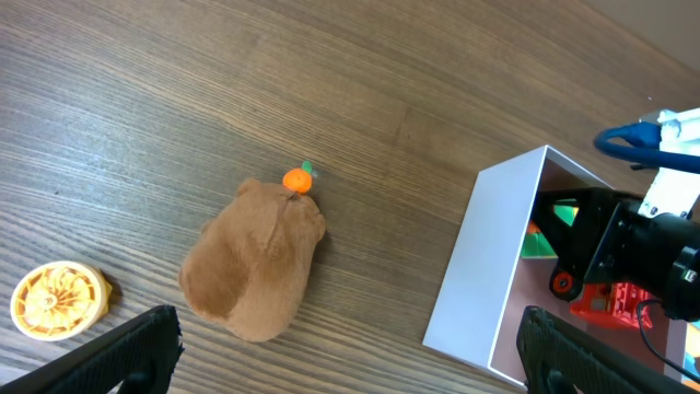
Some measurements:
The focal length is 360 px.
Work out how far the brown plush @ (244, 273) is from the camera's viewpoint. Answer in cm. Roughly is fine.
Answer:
22 centimetres.
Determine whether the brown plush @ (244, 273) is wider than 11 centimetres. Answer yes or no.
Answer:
No.
